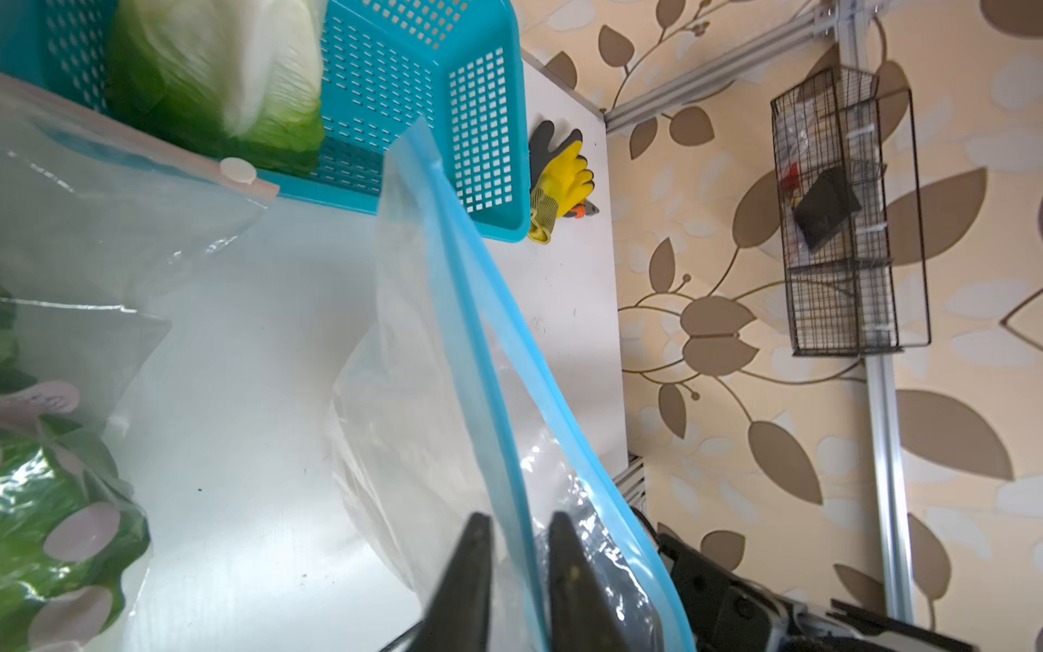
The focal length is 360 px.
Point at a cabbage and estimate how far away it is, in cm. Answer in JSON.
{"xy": [215, 66], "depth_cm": 19.2}
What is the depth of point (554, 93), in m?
0.656
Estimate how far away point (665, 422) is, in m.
0.804
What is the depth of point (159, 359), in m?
0.256
